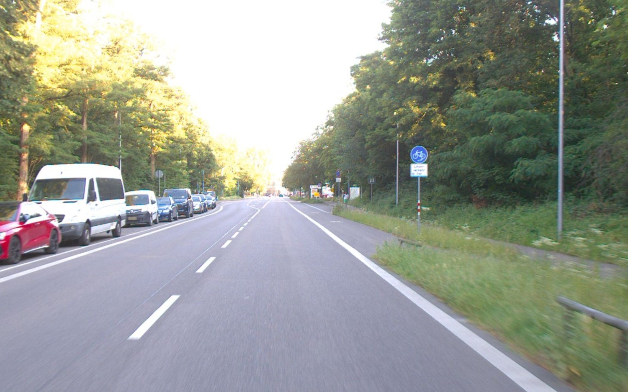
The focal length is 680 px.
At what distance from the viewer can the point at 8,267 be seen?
14161mm

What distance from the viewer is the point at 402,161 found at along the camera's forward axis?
61.5 metres

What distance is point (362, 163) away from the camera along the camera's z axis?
213 feet

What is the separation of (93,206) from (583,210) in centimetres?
1719

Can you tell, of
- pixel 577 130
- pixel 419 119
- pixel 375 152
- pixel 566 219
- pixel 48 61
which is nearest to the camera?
pixel 566 219

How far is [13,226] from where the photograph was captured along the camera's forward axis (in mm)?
15589

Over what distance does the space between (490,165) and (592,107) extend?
8078 millimetres

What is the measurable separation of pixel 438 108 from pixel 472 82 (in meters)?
3.32

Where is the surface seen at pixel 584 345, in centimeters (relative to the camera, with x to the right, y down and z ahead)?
(220, 116, 559)

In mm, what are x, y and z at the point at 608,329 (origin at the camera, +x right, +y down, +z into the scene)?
(2695, 1161, 6273)

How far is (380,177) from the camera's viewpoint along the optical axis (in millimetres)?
63752

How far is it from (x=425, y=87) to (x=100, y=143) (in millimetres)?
23505

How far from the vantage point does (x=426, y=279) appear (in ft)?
37.7

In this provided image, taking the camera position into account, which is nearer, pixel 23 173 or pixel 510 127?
pixel 510 127

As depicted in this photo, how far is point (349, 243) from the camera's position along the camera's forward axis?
66.2 ft

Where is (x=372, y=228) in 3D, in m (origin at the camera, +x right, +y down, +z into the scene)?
(2.49, 1.33, 28.92)

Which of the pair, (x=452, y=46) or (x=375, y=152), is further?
(x=375, y=152)

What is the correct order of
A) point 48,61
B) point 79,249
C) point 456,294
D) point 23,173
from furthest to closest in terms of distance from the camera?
point 23,173, point 48,61, point 79,249, point 456,294

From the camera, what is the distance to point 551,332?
5.76m

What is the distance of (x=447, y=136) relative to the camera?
40.3m

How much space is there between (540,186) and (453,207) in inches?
228

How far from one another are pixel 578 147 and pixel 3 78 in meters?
23.2

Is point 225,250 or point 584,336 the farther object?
point 225,250
